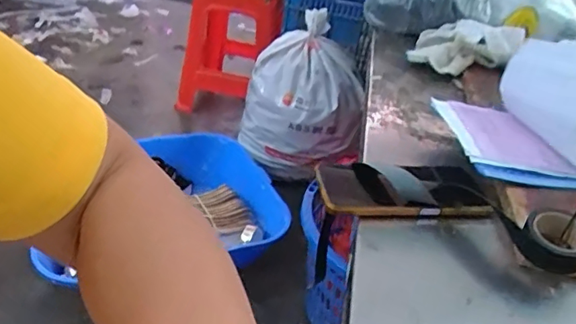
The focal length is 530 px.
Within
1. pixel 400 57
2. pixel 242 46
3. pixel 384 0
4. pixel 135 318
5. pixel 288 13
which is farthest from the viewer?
pixel 242 46

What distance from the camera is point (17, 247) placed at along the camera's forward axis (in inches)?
52.13

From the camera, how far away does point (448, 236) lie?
0.492 meters

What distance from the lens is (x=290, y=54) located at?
1.558 m

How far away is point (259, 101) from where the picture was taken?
5.354 ft

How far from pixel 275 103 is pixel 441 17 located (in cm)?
74.9

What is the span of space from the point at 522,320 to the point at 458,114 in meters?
0.301

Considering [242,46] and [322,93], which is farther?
[242,46]

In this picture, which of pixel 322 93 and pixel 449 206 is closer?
pixel 449 206

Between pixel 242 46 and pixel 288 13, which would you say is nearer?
pixel 288 13

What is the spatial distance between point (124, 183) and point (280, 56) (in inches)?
54.76

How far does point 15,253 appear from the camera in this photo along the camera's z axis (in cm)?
132.1

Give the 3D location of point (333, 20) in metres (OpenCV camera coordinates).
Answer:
(0.149, -0.469, 1.769)

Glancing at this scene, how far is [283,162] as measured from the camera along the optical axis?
1.678m

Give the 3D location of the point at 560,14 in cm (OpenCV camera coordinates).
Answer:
(43.8, -23.7, 86.4)

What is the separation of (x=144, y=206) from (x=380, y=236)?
0.956ft

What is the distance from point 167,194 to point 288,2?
1557mm

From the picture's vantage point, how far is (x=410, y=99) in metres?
0.713

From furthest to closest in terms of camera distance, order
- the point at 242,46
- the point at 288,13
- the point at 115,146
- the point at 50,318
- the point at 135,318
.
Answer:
the point at 242,46
the point at 288,13
the point at 50,318
the point at 115,146
the point at 135,318

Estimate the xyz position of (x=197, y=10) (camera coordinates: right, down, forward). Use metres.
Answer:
(-0.345, -0.580, 2.031)

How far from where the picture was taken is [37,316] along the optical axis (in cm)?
124.1

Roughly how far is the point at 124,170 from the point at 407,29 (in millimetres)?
789

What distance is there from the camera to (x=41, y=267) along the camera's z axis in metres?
1.093
